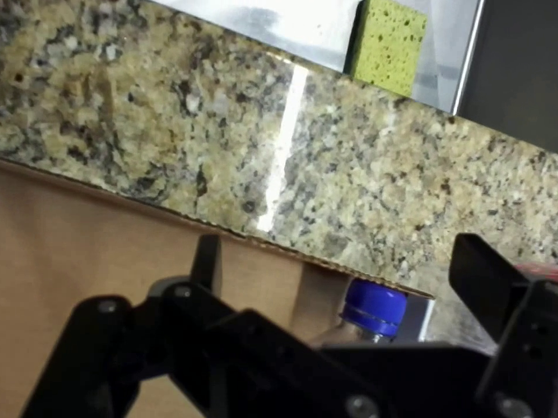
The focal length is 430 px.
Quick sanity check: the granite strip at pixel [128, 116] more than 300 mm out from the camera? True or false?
False.

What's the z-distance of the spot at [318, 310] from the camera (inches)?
10.0 in.

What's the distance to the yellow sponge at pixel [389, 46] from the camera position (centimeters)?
41.9 cm.

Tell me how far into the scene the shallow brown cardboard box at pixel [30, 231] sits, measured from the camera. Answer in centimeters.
18.7 cm.

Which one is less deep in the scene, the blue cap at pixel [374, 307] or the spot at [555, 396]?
The spot at [555, 396].

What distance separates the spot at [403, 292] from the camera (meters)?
0.231 m.

